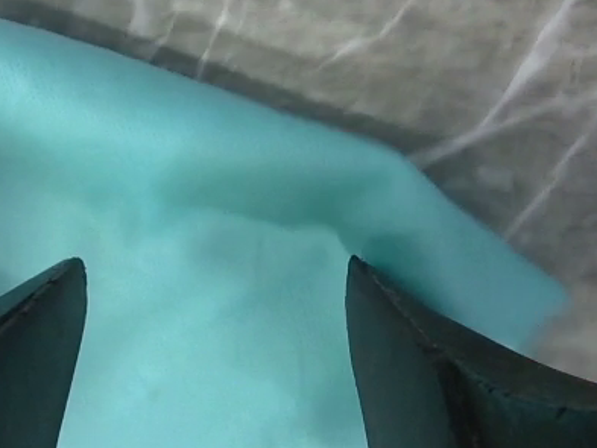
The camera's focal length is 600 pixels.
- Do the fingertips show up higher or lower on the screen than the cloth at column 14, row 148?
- lower
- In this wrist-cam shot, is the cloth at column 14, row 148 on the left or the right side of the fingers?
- left
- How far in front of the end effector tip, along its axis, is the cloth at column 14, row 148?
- 4.6 centimetres
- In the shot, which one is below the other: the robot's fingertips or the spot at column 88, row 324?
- the spot at column 88, row 324
